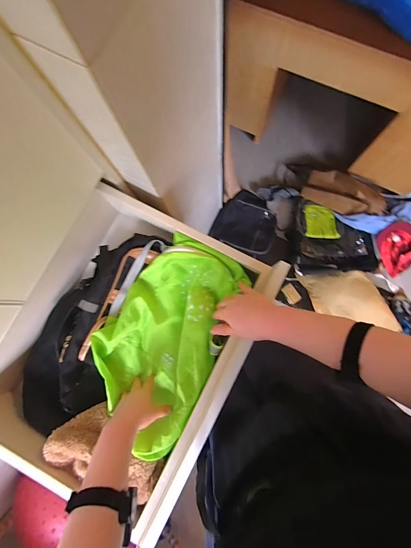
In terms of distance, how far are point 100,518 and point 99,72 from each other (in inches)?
21.50

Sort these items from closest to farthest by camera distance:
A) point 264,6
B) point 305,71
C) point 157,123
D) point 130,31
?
point 130,31 → point 157,123 → point 264,6 → point 305,71

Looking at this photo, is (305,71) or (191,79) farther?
(305,71)

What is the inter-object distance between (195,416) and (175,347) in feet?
0.522

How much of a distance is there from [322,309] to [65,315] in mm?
1088

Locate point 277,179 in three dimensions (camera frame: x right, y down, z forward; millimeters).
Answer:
(376, -493, 1459)

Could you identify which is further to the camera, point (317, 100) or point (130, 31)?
point (317, 100)

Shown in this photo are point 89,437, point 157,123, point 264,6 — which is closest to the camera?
point 157,123

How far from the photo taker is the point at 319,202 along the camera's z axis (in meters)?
1.441

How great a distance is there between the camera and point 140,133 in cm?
43.1

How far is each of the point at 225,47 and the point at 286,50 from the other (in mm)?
559

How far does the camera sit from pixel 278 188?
144.6cm

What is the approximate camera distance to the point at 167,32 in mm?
380

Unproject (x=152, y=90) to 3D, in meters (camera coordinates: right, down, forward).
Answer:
(-0.079, -0.274, 0.415)

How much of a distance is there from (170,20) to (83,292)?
57.4cm

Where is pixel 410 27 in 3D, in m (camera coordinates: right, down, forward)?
(0.558, -0.672, 0.739)

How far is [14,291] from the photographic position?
515mm

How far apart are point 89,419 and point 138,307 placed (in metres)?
0.254

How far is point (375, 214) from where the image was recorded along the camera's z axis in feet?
4.237

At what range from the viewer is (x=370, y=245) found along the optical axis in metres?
1.390

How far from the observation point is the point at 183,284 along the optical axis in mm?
648

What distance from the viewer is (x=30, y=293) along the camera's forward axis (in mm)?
548

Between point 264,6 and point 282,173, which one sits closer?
point 264,6
